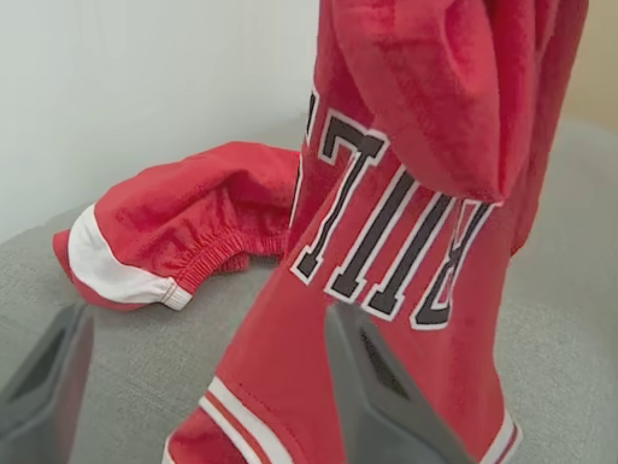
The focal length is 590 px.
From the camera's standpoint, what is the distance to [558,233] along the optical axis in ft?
2.17

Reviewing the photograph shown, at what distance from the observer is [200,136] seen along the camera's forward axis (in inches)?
39.72

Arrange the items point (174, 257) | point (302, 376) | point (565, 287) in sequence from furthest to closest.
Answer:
point (565, 287)
point (174, 257)
point (302, 376)

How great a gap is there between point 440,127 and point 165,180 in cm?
28.3

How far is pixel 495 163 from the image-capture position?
0.21 metres

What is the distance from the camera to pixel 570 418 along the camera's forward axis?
424 millimetres

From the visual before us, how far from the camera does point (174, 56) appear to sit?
88.4cm

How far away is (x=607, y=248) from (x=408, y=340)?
516mm

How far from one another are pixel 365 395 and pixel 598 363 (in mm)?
453

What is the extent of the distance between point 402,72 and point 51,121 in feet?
2.04

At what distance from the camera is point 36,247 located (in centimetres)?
48.9

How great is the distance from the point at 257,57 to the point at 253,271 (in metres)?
0.71

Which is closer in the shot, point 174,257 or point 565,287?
point 174,257

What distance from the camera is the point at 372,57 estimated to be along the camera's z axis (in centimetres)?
19.2

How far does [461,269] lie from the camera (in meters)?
0.26

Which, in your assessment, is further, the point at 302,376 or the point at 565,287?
the point at 565,287

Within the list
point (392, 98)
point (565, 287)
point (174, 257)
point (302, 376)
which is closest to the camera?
point (392, 98)

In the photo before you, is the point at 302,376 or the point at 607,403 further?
the point at 607,403

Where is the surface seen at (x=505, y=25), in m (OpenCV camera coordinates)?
(0.064, -0.068, 0.214)

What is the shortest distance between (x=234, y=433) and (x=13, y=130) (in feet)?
1.82

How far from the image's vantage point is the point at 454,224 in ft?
0.82

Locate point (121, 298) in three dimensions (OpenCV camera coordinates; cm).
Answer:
(-13.7, 4.8, 41.1)

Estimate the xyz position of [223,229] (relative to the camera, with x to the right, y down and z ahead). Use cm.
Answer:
(-6.7, -0.2, 45.9)
